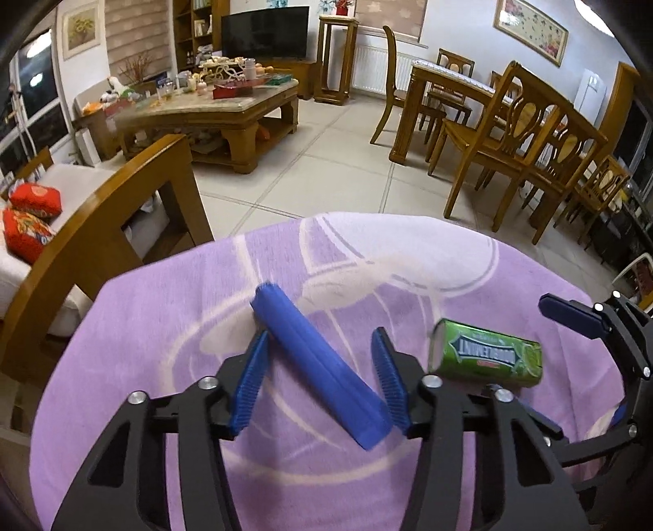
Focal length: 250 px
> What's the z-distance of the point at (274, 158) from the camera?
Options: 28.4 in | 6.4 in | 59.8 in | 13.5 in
59.8 in
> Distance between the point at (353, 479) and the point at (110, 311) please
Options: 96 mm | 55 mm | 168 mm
168 mm
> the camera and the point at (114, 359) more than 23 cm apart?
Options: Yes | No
No
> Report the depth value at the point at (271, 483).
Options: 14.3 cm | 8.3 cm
8.3 cm
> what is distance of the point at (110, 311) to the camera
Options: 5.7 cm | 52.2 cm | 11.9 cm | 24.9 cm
11.9 cm
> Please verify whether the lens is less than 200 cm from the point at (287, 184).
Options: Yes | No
Yes
